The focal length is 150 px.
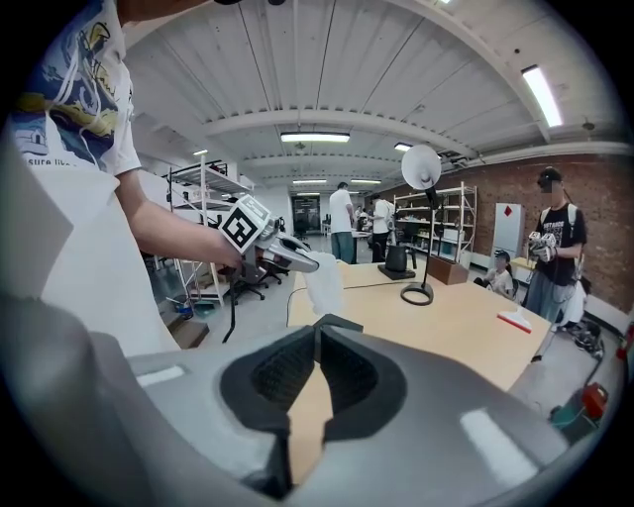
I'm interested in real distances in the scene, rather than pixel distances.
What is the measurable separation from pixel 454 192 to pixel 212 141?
5.645 meters

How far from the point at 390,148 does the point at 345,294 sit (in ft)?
13.410

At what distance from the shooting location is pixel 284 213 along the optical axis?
4949mm

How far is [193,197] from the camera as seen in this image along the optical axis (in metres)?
1.516

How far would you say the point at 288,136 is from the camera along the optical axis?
6.810ft

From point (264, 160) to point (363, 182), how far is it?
344.9 centimetres

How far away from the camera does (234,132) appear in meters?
2.160

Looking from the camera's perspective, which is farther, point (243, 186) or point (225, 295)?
point (243, 186)

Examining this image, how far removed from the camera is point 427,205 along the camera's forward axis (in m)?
3.861

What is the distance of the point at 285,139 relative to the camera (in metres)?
2.159

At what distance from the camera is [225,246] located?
0.261m

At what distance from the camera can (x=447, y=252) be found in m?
3.322

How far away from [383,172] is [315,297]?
5853 mm

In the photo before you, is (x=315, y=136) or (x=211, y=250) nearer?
(x=211, y=250)

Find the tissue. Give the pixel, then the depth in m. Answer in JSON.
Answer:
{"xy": [324, 285], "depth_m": 0.311}

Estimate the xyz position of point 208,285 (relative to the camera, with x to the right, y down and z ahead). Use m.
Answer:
(-1.711, 0.531, 1.987)

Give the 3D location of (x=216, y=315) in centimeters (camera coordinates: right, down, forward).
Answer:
(-129.1, 80.7, 159.0)

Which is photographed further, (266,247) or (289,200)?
(289,200)
